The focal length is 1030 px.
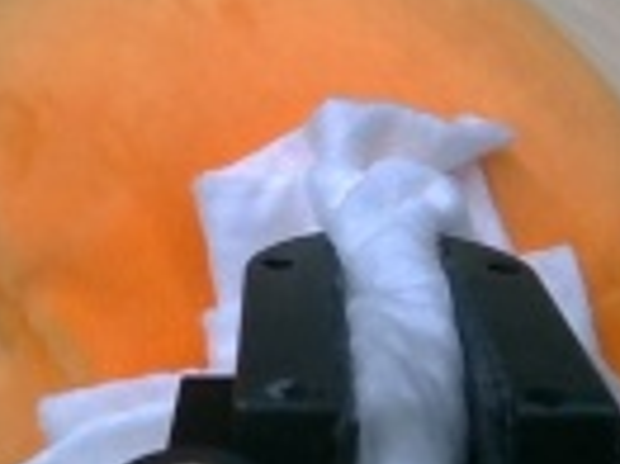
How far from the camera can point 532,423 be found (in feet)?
0.23

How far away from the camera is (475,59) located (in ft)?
0.39

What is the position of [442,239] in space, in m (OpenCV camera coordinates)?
(0.012, 0.001, 0.098)

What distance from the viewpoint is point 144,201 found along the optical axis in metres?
0.10

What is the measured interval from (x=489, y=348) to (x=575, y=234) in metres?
0.04

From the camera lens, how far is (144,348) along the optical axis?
9.8 cm

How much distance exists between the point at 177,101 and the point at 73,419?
3.7cm

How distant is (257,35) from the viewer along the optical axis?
0.12 metres

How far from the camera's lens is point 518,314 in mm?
83

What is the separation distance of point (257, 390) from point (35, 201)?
4.3cm

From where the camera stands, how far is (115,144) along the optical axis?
4.27 inches

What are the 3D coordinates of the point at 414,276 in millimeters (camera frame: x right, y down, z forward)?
(9, 4, 92)

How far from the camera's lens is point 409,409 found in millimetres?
82

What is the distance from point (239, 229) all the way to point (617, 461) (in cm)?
4.5

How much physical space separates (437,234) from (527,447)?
1.26 inches

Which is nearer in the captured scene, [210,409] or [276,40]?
[210,409]

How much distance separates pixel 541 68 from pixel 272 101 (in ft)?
0.11

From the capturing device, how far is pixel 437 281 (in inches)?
3.63

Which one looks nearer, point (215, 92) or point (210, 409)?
point (210, 409)

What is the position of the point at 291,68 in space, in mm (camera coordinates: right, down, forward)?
(-2, -18, 113)
